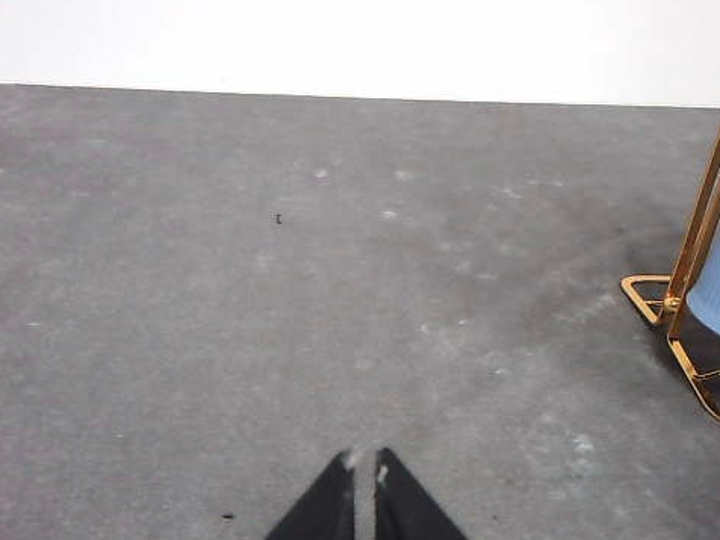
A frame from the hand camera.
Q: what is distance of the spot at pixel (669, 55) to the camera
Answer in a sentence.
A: The depth of the spot at pixel (669, 55) is 0.71 m.
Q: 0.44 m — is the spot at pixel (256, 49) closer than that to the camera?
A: no
